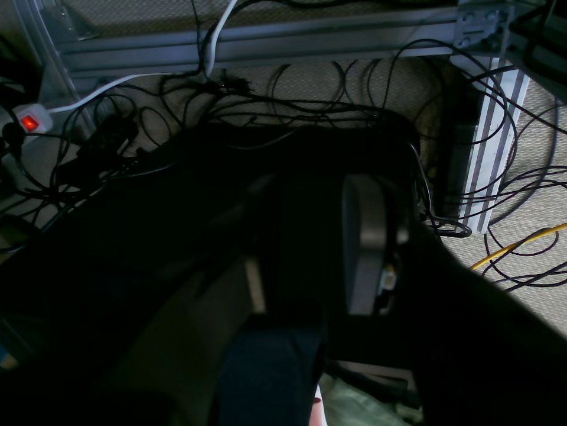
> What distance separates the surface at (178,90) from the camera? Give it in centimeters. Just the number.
70.2
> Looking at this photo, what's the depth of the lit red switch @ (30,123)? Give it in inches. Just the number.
25.2
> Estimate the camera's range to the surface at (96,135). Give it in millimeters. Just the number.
689
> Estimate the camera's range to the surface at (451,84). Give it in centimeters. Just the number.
52.4
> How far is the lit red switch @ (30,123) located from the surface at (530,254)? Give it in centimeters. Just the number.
103.0
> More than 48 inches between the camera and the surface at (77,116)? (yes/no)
no
